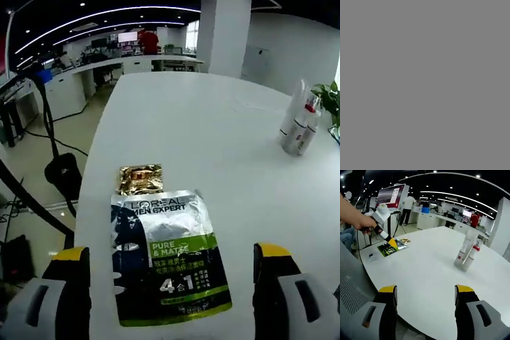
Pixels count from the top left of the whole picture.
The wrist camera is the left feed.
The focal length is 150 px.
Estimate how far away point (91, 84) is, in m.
2.37
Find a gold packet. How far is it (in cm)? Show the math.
Position in the image: (140, 178)
Opposite edges: (116, 181), (161, 178)
Apparent span = √((161 − 116)² + (181 − 178)²) = 45 px
Real span ≈ 6.3 cm
Distance = focal length × real span / apparent span = 150 × 6.3 / 45 = 21.0 cm
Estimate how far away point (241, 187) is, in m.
0.20
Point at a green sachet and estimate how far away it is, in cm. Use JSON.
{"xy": [170, 255], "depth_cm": 14.1}
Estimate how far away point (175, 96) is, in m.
0.43
